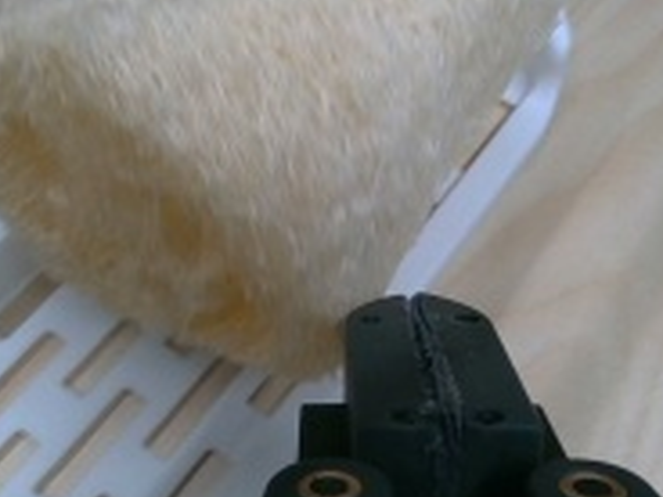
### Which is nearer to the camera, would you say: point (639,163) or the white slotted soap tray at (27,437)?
The nearer one is the white slotted soap tray at (27,437).

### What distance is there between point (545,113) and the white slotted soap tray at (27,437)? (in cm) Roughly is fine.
My estimate is 12 centimetres.

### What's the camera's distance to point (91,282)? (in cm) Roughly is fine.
I'd say 12 centimetres.

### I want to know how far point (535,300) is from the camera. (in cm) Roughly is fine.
Point (535,300) sits about 15 centimetres away.

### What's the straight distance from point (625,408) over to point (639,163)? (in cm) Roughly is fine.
I'd say 6 centimetres.

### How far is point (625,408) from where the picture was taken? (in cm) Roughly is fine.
Roughly 14 centimetres from the viewpoint.

